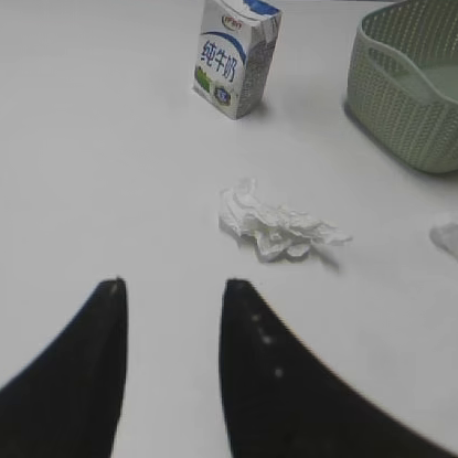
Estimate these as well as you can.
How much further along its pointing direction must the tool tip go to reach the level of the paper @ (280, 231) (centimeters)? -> Looks like 25.2 cm.
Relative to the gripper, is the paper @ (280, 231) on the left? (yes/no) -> no
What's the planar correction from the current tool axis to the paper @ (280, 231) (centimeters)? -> Move 8.2 cm to the right and 10.6 cm down.
